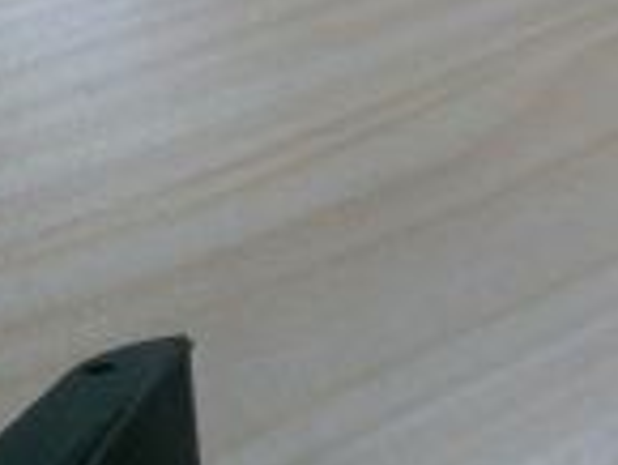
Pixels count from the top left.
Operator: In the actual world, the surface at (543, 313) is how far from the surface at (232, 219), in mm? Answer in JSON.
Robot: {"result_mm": 48}
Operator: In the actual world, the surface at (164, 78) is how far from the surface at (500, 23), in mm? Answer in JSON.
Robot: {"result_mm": 59}
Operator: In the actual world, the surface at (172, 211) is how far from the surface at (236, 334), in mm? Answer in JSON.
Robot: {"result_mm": 24}
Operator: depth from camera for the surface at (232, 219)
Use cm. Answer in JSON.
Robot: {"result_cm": 14.3}
